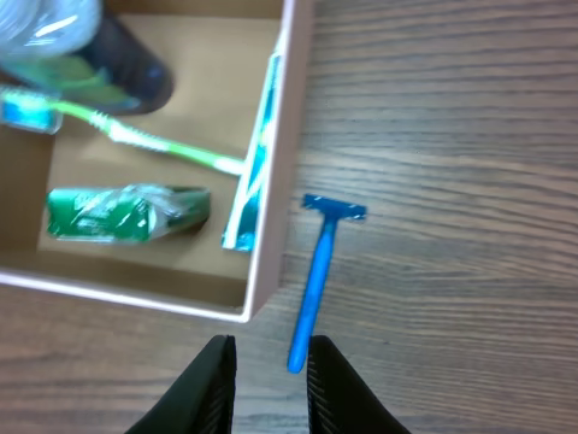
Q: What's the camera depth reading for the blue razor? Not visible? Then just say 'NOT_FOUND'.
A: It's 258 mm away.
